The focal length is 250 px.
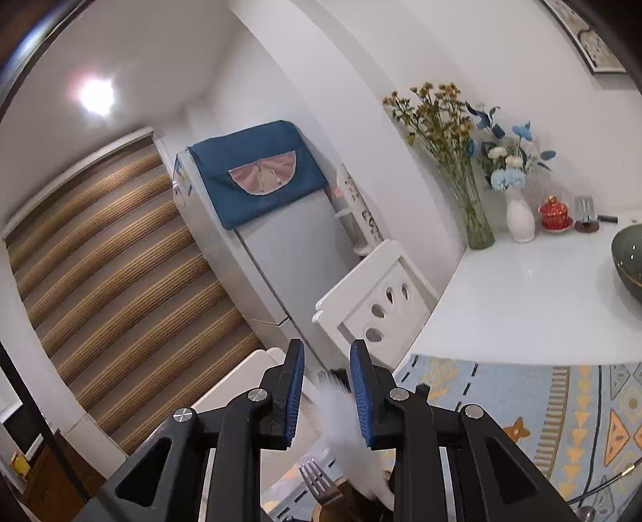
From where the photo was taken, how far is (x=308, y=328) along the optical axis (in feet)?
3.545

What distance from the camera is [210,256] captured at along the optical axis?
3.908ft

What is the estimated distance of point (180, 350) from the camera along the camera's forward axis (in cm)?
132.2

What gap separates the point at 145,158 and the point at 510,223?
203.7 cm

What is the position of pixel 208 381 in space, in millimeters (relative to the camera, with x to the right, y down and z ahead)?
(-741, 623, 1392)

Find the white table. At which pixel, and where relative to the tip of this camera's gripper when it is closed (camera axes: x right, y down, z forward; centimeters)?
(522,305), offset (42.0, 0.8, 26.8)

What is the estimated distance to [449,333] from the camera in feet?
1.554

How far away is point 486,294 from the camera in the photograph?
1.651ft

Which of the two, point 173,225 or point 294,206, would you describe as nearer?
point 294,206

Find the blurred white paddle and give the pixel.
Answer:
(341, 406)

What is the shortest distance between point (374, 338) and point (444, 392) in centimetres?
26.0

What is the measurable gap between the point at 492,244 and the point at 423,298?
0.313 meters

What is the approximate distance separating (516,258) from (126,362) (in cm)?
191.0

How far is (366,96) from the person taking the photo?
57.7 centimetres

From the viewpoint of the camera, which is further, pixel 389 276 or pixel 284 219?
pixel 284 219

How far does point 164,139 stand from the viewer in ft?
4.198

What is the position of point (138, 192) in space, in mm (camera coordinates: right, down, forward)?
(-1213, -608, 1208)

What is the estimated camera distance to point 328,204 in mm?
1168
